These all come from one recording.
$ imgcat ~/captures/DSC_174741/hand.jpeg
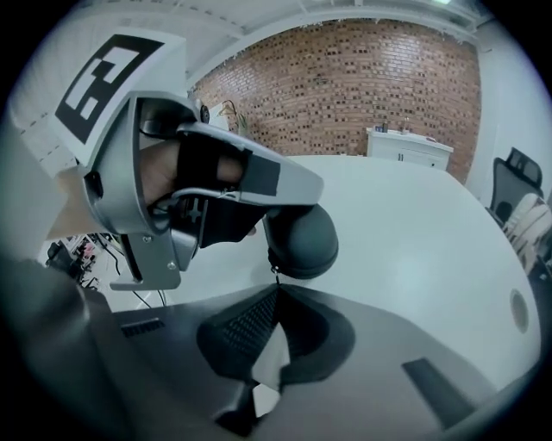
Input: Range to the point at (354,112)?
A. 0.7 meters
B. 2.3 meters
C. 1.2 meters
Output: C. 1.2 meters
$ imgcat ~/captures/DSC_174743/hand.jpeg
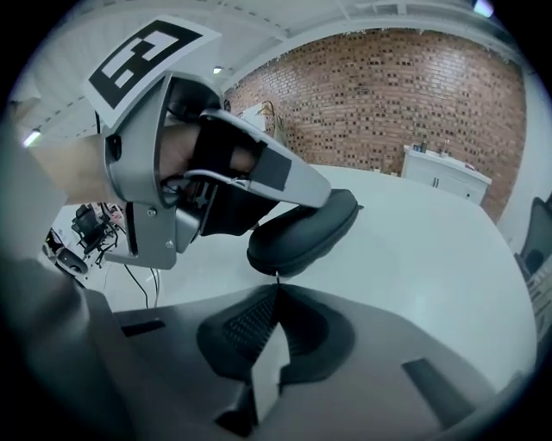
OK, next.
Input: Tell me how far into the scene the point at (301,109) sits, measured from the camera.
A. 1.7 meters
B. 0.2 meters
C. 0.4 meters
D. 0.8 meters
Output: A. 1.7 meters
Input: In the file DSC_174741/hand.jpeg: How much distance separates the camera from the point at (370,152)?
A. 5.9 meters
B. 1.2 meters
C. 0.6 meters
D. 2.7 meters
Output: B. 1.2 meters
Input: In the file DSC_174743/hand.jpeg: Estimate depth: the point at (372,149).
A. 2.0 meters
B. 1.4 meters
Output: B. 1.4 meters
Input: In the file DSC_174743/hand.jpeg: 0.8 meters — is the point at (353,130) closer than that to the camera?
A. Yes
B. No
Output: B. No
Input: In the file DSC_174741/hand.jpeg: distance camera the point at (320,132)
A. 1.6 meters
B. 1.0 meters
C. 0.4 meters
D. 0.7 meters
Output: A. 1.6 meters
